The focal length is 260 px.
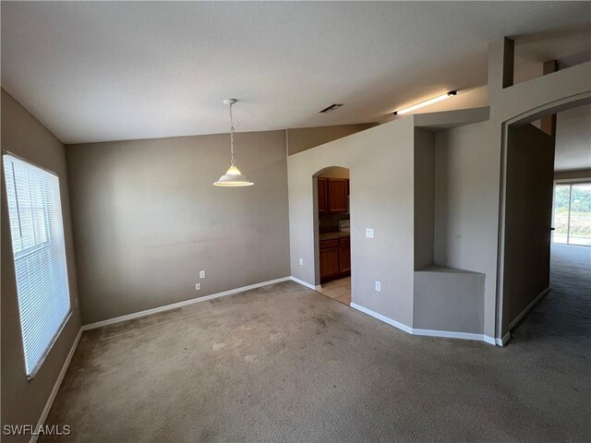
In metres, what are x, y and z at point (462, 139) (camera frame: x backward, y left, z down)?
(-2.95, -1.92, -0.94)

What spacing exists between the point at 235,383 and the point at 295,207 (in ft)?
10.6

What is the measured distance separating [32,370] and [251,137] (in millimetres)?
4061

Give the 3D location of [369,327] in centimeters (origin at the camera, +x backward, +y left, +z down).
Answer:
(-333, -96, 137)

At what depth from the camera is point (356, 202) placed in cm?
376

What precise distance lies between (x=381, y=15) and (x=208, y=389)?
3.33 m

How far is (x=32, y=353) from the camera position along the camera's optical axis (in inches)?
77.9

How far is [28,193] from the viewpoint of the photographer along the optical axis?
85.0 inches

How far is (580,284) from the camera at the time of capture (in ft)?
15.2

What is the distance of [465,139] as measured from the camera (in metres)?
2.92

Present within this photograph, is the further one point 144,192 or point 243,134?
point 243,134

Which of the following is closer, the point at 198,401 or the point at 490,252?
the point at 198,401

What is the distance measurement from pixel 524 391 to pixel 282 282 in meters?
3.71

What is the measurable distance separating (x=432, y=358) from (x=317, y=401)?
1.33 metres

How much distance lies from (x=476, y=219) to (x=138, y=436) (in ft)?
12.1

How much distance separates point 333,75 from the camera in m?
2.68

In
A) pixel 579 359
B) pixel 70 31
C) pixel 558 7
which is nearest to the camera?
pixel 70 31

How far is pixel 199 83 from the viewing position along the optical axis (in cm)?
246

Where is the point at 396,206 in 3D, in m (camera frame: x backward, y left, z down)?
(-3.19, -1.26, -0.19)

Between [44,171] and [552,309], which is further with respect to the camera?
[552,309]

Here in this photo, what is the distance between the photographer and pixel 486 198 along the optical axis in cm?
278

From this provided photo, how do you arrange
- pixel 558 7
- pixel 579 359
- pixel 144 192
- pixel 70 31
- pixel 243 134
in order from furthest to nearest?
pixel 243 134 > pixel 144 192 > pixel 579 359 > pixel 558 7 > pixel 70 31

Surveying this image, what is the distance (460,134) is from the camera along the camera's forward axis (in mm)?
2961
